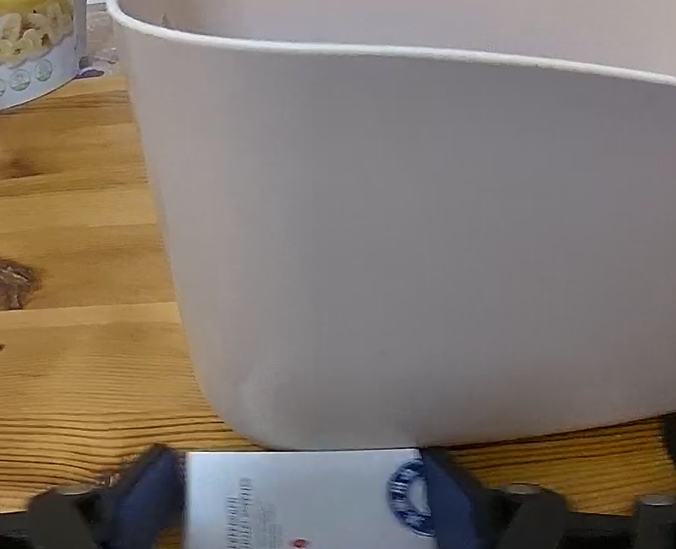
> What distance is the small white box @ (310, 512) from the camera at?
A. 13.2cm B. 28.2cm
A. 13.2cm
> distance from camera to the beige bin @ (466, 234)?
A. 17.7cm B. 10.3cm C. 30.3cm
B. 10.3cm
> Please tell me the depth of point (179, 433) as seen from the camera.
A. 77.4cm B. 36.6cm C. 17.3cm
C. 17.3cm
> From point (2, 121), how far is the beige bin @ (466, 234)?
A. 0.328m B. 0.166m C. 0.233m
A. 0.328m
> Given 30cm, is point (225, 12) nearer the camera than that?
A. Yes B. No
A. Yes
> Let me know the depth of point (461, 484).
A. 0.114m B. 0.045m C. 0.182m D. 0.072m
A. 0.114m
